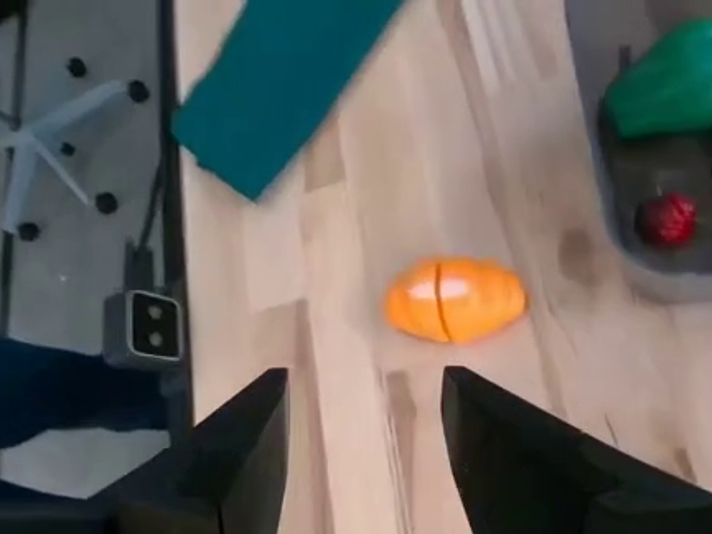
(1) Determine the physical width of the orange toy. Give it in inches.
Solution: About 1.7in, judging by the image.
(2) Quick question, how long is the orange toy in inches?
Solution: Estimated 2.7in.
